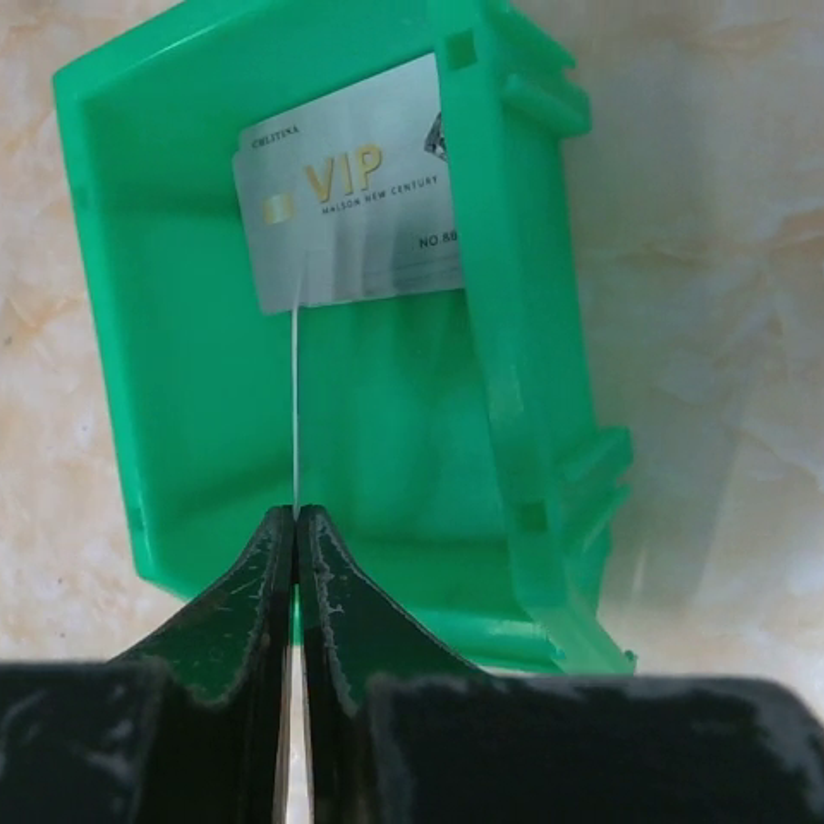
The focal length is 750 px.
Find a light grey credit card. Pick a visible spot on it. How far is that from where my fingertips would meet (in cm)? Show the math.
Where the fingertips would meet: pixel (298, 519), depth: about 14.9 cm
Light grey credit card: pixel (340, 163), depth: about 22.1 cm
Forward = object depth - fingertip depth = 22.1 - 14.9 = 7.2 cm
Right of the fingertips: about 1.1 cm
Down from the fingertips: about -9.6 cm
Distance = sqrt(forward^2 + right^2 + down^2) = sqrt(7.2^2 + 1.1^2 + (-9.6)^2) = 12.1 cm
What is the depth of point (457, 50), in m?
0.138
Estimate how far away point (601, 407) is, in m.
0.209
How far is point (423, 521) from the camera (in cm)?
24.4
